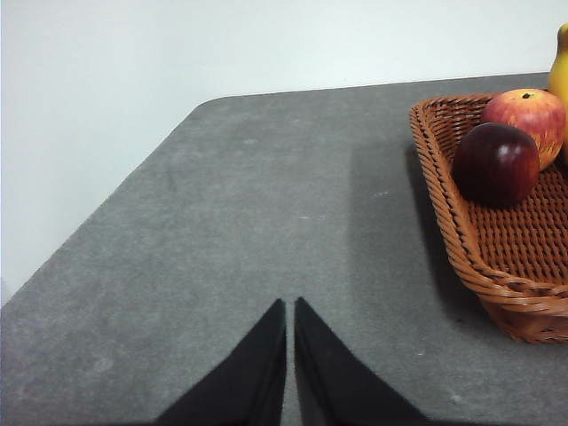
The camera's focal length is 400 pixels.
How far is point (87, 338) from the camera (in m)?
0.279
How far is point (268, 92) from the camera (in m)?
0.724
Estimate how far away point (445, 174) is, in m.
0.288
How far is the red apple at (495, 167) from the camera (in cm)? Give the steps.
Real size ~ 6.3 cm
Endpoints: (485, 203), (509, 125)
Size in pixels = sqrt((509 - 485)**2 + (203 - 125)**2) = 82 px
Depth = focal length * real size / size in pixels = 400 * 6.3 / 82 = 30.7 cm
